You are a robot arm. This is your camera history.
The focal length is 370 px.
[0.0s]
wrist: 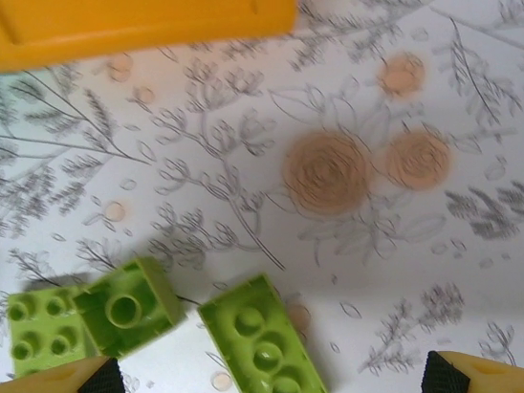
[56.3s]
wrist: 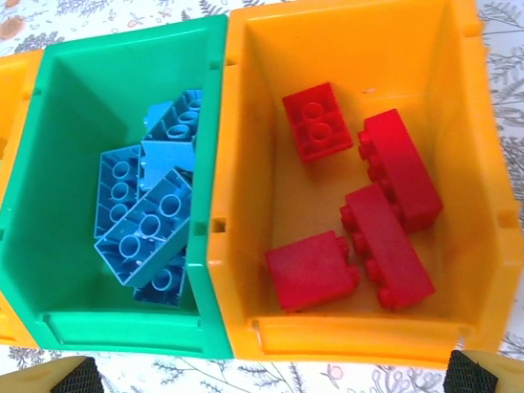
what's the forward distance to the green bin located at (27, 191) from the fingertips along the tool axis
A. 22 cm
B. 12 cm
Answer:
B
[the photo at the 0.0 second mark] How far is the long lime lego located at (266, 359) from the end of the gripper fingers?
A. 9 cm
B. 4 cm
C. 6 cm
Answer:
C
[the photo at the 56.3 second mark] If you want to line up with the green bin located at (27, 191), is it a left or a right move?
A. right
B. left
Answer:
B
